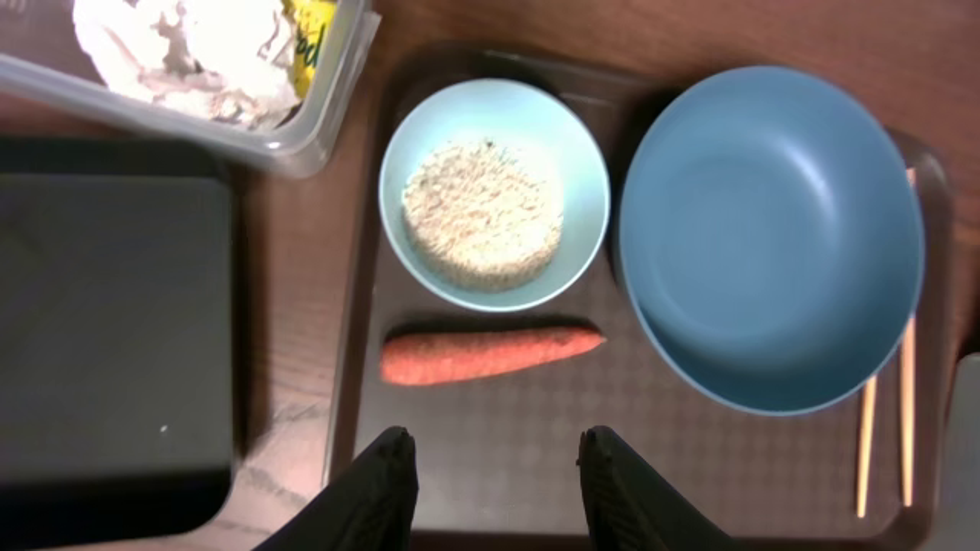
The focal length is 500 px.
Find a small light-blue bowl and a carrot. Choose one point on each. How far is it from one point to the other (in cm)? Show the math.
Small light-blue bowl: pixel (495, 109), depth ≈ 27.4 cm
Carrot: pixel (426, 358), depth ≈ 26.6 cm
Difference in the image plane ≈ 14.1 cm
Depth difference = 27.4 − 26.6 = 0.8 cm
Total distance = √(difference in the image plane² + depth difference²) = √(14.1² + 0.8²) = 14.1 cm
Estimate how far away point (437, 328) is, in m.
0.293
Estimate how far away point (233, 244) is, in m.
0.265
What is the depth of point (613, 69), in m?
0.326
